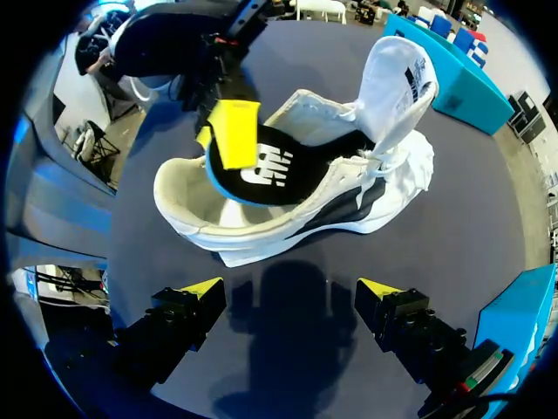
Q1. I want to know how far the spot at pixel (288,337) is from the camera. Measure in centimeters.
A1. The depth is 16.7 centimeters.

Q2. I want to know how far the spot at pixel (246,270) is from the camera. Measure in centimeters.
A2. The depth is 18.8 centimeters.

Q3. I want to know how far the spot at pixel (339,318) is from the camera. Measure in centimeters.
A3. The depth is 17.1 centimeters.

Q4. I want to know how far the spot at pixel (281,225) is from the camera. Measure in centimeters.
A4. The depth is 11.3 centimeters.

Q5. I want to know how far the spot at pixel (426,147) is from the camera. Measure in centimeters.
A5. The depth is 16.3 centimeters.

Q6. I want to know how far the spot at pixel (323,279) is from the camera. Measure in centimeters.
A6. The depth is 18.4 centimeters.

